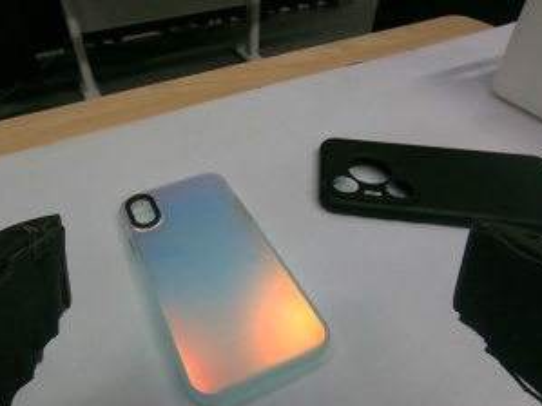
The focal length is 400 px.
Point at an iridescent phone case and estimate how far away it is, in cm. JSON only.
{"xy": [225, 280], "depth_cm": 21.9}
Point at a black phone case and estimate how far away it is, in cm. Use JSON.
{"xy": [446, 185], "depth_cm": 26.4}
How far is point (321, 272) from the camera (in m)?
0.227
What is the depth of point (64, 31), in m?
1.719
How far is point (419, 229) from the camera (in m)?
0.249
